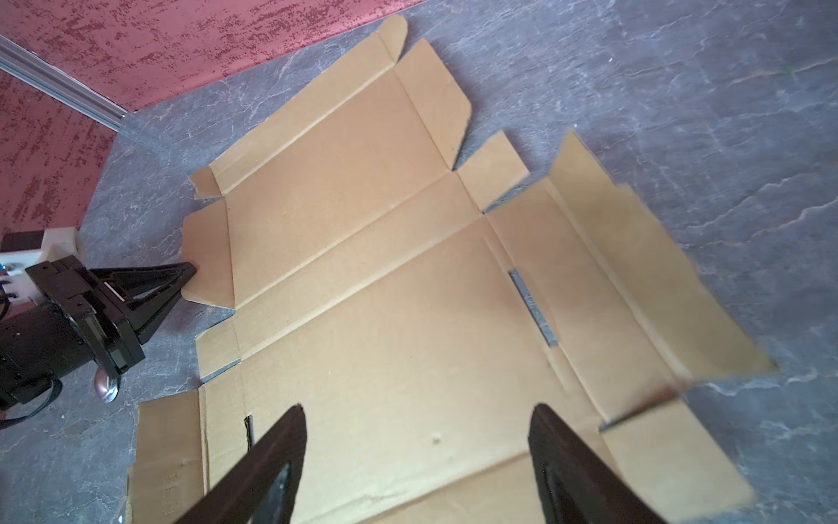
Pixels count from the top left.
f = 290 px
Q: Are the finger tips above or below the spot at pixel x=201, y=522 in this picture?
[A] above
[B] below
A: A
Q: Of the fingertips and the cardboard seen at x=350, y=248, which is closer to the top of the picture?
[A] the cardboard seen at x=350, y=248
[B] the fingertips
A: A
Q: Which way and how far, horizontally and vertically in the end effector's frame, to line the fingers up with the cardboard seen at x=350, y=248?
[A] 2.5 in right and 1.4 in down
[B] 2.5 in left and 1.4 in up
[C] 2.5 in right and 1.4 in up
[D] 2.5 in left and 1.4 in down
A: D
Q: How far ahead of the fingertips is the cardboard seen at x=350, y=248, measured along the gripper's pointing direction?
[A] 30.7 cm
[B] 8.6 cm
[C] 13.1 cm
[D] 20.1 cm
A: D
